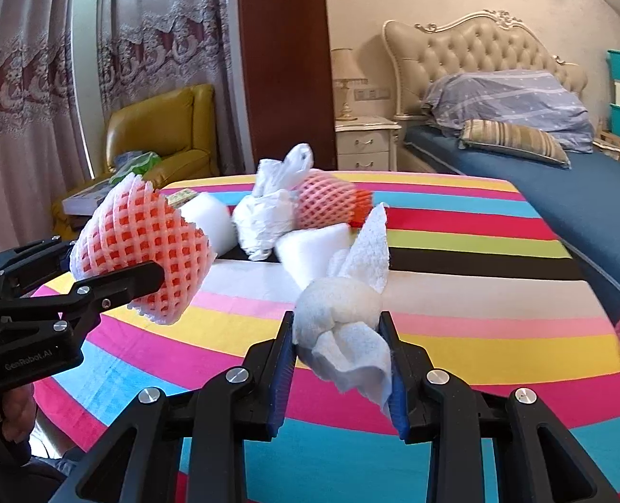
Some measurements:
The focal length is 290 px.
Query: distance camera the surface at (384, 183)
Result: Looking through the camera, the surface at (384, 183) is about 0.506 m away.
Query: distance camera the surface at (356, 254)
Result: Looking through the camera, the surface at (356, 254) is about 0.132 m away.
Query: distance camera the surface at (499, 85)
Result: Looking through the camera, the surface at (499, 85) is about 1.277 m away.
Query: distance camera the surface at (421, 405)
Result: Looking through the camera, the surface at (421, 405) is about 0.067 m away.
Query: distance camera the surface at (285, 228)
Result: Looking through the camera, the surface at (285, 228) is about 0.334 m away.
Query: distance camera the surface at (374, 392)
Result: Looking through the camera, the surface at (374, 392) is about 0.085 m away.
